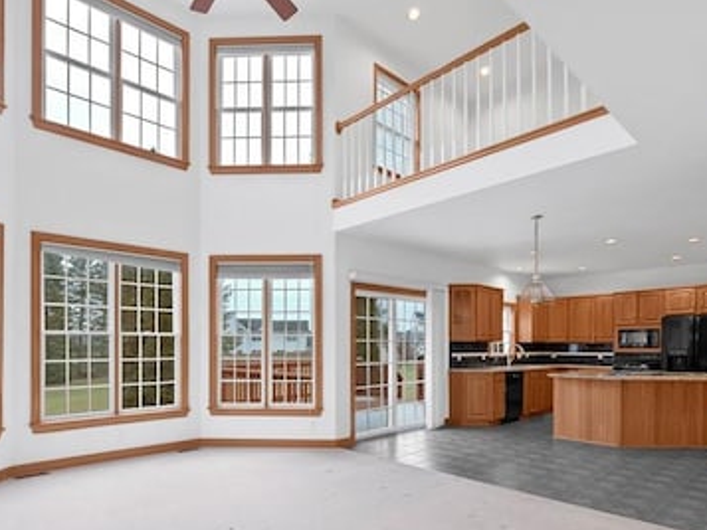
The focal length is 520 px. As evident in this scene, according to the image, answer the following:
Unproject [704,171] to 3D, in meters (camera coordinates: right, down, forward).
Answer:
(2.69, -0.69, 4.31)

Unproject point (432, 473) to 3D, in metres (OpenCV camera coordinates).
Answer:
(0.73, 1.97, 4.76)

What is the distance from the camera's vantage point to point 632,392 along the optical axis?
6275 mm

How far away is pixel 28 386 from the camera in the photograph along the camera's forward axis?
454cm

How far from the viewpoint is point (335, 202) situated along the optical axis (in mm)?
6166

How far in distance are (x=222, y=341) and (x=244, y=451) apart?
1291 millimetres

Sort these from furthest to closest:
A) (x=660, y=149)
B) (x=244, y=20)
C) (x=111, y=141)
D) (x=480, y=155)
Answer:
(x=244, y=20) → (x=111, y=141) → (x=480, y=155) → (x=660, y=149)

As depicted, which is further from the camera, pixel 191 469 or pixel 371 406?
pixel 371 406

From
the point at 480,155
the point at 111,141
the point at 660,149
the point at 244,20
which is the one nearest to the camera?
the point at 660,149

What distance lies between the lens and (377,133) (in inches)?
280

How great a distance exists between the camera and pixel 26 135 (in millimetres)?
4813

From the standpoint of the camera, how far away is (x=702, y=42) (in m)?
2.58

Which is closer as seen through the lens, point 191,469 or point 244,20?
point 191,469

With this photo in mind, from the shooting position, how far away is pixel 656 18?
7.93 ft

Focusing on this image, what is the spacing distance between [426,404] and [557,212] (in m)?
3.36

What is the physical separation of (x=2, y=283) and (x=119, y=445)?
194cm

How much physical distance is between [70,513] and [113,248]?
8.79 ft

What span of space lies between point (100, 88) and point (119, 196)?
1166mm

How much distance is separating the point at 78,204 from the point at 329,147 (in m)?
2.81

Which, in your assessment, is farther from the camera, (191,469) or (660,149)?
(191,469)

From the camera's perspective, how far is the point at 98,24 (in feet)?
18.5

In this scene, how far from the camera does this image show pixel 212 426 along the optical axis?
577 centimetres

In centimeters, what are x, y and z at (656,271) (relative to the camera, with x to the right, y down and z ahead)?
(535, 19, 967)
